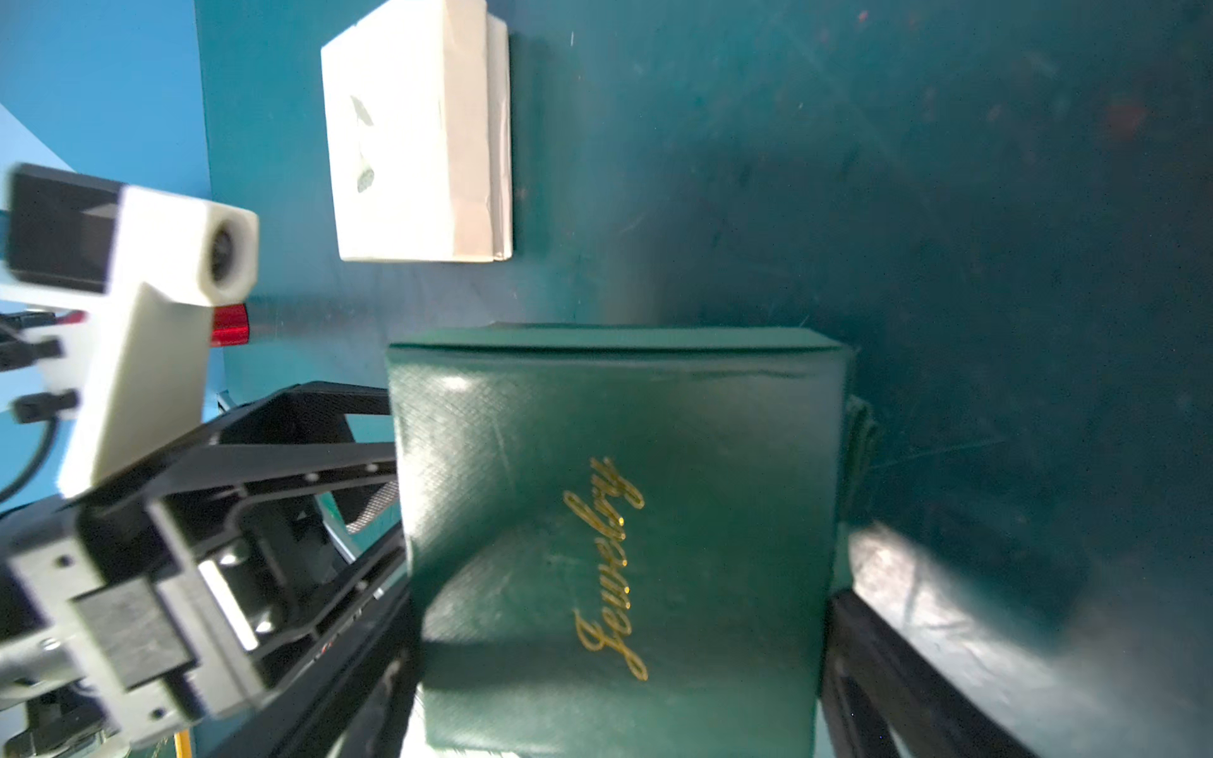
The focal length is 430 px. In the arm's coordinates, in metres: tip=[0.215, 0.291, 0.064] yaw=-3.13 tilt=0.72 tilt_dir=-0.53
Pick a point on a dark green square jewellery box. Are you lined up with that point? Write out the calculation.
Dark green square jewellery box: at (621, 467)
Spot straight below the gripper: (627, 611)
Gap right in the image ≈ 0.007 m
Gap up in the image ≈ 0.037 m
Image right, in the arm's axes = (cos(yaw), sin(yaw)) = (cos(-3.13), sin(-3.13)) = (-1.000, -0.012)
Image up, in the arm's axes = (-sin(yaw), cos(yaw)) = (0.012, -1.000)
Move = gap right × image right + gap up × image up = 0.007 × (-1.000, -0.012) + 0.037 × (0.012, -1.000) = (-0.007, -0.037) m
Target = tip + move = (0.215, 0.291) + (-0.007, -0.037) = (0.208, 0.254) m
Length of the move = √((-0.007)² + (-0.037)²) = 0.038 m
Lined up (within 0.02 m)? 0.038 ≥ 0.02, so no
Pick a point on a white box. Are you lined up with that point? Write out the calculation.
White box: at (414, 69)
Spot straight below the gripper: (627, 611)
Gap right in the image ≈ -0.104 m
Gap up in the image ≈ 0.142 m
Image right, in the arm's axes = (cos(yaw), sin(yaw)) = (cos(-3.13), sin(-3.13)) = (-1.000, -0.012)
Image up, in the arm's axes = (-sin(yaw), cos(yaw)) = (0.012, -1.000)
Move = gap right × image right + gap up × image up = -0.104 × (-1.000, -0.012) + 0.142 × (0.012, -1.000) = (0.106, -0.141) m
Target = tip + move = (0.215, 0.291) + (0.106, -0.141) = (0.321, 0.150) m
Length of the move = √(0.106² + (-0.141)²) = 0.176 m
Lined up (within 0.02 m)? 0.176 ≥ 0.02, so no
